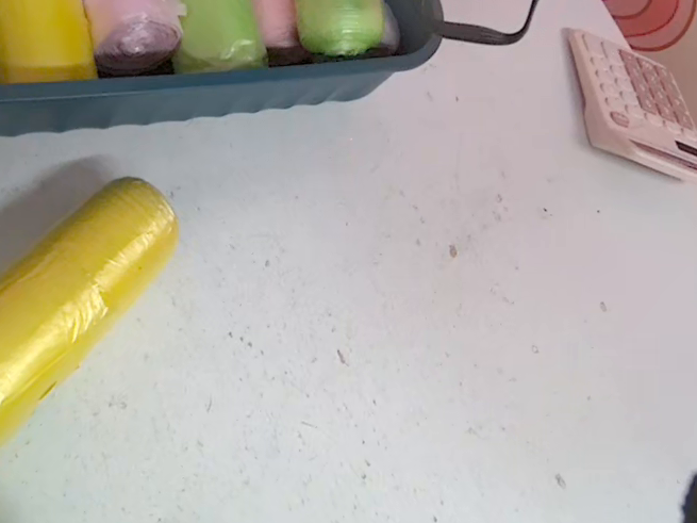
[request] How far back from the lens is point (239, 14)?
[reply] 14.7 in
[request] Where along the depth axis is the loose yellow roll at (4, 358), counting from the camera?
[reply] 10.8 in
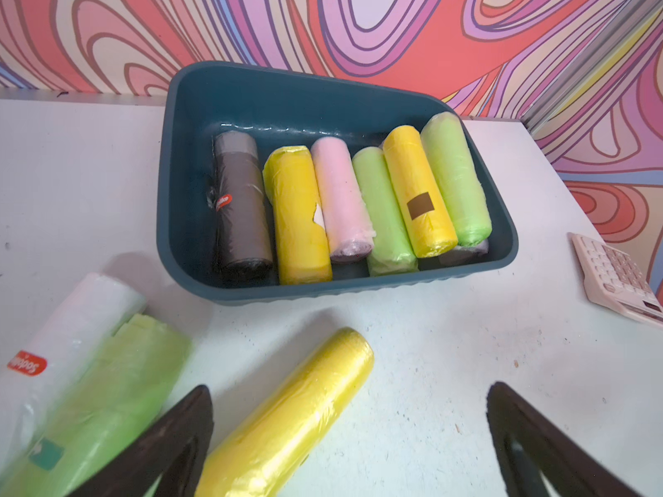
[request] How far back from the lens is the pink roll at (341, 193)?
[reply] 11.4 in
[request] Where along the depth axis is the grey roll at (243, 206), counting from the camera?
[reply] 10.6 in
